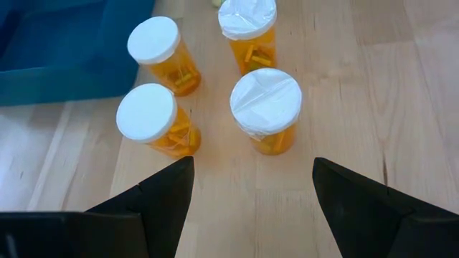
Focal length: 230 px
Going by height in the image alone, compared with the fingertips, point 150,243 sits lower.
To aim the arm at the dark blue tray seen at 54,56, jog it 25.7 centimetres to the left and 4.3 centimetres up.
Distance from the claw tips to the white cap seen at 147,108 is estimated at 9.7 centimetres.
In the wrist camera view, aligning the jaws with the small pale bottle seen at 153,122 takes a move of 6.4 centimetres to the left and 0.6 centimetres up.
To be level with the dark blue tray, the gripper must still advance 23.8 centimetres.
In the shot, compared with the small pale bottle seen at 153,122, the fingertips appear lower.
